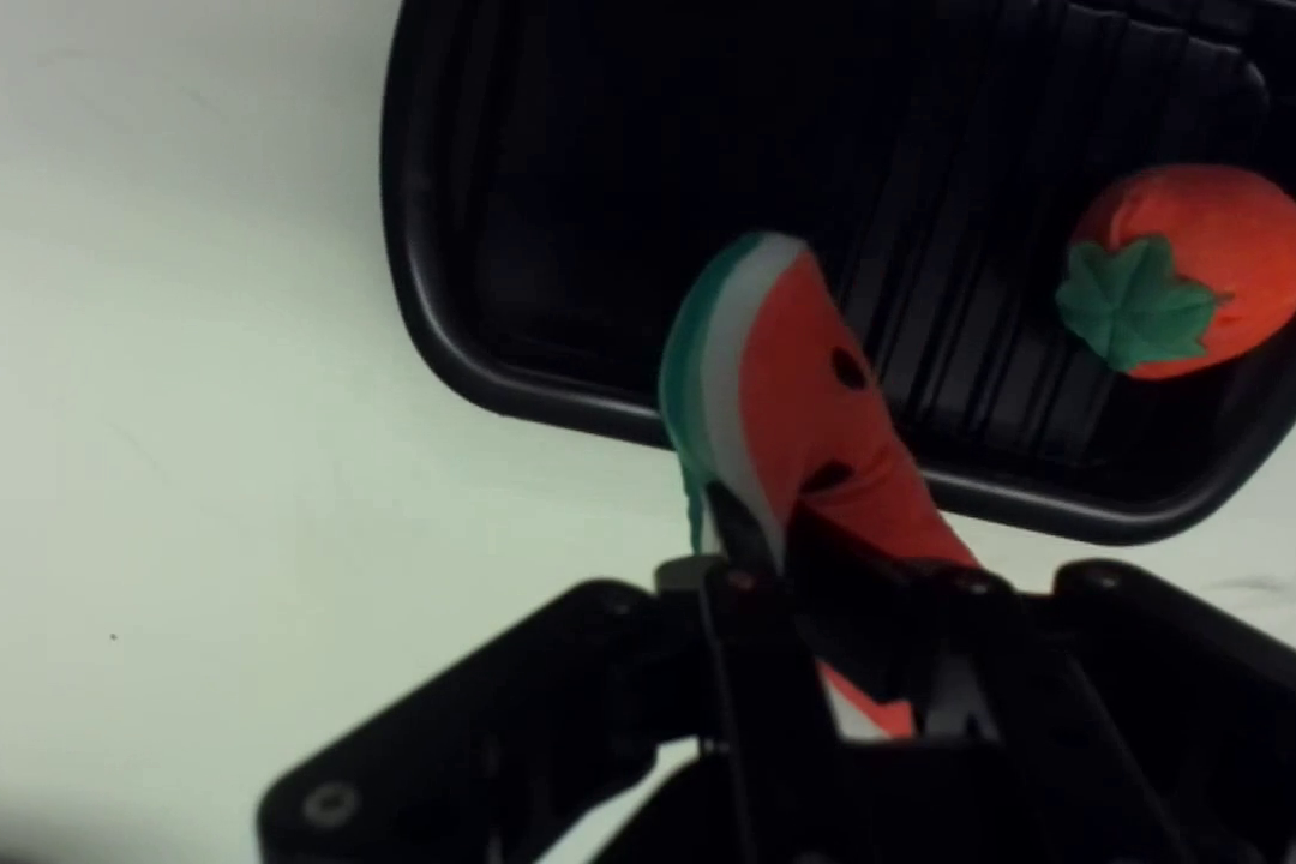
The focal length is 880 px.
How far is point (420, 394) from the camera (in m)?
0.263
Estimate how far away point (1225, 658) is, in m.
0.107
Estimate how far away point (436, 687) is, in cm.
10.3
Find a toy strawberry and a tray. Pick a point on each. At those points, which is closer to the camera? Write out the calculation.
Toy strawberry: pixel (1233, 270), depth ≈ 20.5 cm
Tray: pixel (537, 402), depth ≈ 23.5 cm
Depths: 20.5 < 23.5
Closer: toy strawberry
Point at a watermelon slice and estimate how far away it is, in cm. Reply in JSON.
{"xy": [807, 372], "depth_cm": 16.7}
